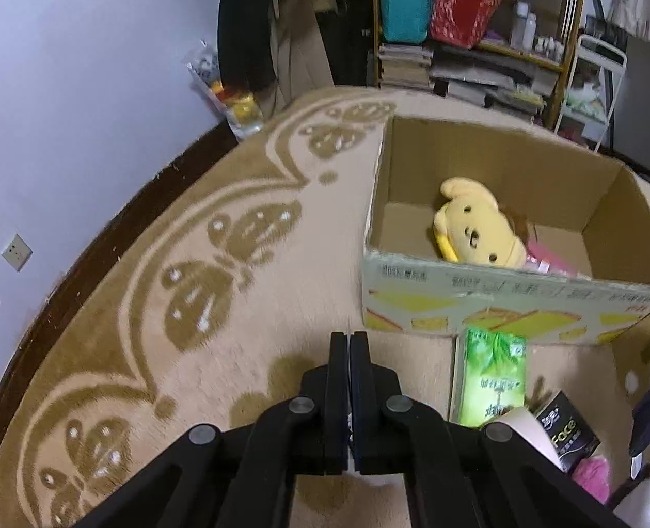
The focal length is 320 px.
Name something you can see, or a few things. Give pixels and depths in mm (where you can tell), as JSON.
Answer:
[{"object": "green tissue pack", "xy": [495, 377], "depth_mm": 194}, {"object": "open cardboard box", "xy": [508, 294], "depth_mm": 168}, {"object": "yellow plush dog", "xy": [477, 233], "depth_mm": 240}, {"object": "black packet", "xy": [567, 426], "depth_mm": 166}, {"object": "pink plush", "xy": [593, 473]}, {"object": "beige carpet", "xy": [136, 336], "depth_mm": 282}]

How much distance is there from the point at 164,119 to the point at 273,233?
97.8 centimetres

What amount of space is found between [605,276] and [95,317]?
55.4 centimetres

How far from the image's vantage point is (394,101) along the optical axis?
0.50 meters

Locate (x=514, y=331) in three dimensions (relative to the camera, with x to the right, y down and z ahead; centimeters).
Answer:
(14.6, 5.3, 21.1)

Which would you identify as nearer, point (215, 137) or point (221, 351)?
point (221, 351)

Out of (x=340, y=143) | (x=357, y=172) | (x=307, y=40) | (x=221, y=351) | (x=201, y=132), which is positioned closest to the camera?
(x=221, y=351)

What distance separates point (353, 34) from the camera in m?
0.98

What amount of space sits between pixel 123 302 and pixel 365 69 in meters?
1.14

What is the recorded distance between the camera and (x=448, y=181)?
0.27 metres

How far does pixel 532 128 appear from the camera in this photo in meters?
0.44

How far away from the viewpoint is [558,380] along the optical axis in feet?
0.68

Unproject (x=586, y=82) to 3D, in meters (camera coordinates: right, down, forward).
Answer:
(0.912, -0.650, 0.698)

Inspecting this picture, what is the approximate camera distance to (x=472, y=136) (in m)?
0.23

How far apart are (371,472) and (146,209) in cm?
123.8

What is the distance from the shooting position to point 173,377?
0.25 metres

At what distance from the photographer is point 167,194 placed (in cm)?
112.0

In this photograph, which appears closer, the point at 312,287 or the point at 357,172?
the point at 312,287
